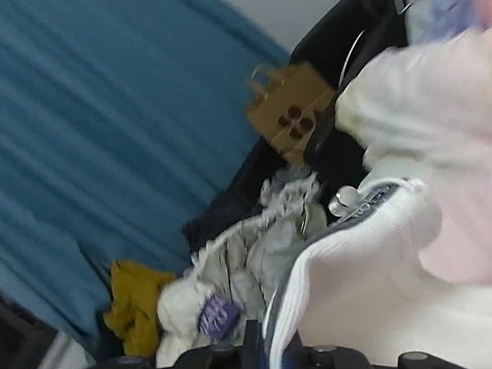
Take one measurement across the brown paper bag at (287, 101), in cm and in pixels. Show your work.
Physical size ≈ 31.2 cm
Edge pixels: (267, 144), (307, 62)
Size in pixels = √((307 − 267)² + (144 − 62)²) = 91 px
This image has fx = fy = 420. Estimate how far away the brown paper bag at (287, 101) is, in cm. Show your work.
Depth = focal length × physical size / size in pixels = 420 × 31.2 / 91 = 144.0 cm
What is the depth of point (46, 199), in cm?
131.2
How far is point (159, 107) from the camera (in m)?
1.50
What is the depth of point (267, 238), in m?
1.05
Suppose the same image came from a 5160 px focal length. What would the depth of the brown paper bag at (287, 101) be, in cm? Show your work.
Depth = focal length × physical size / size in pixels = 5160 × 31.2 / 91 = 1769.1 cm
